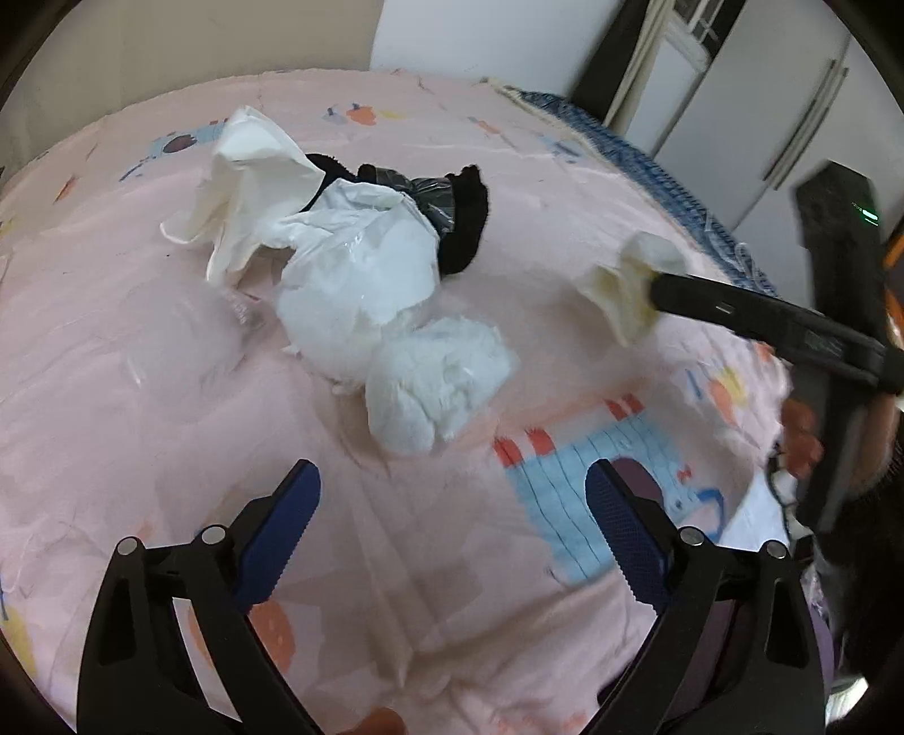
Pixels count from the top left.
Could you tell me whether the wadded tissue would fit into a gap 1 inch wide? Format: JSON
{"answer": false}
Could you tell me how far apart the pink bed sheet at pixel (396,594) and the wadded tissue at pixel (438,385) really are, in inches? A rough figure will do. Format: JSON
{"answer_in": 3}
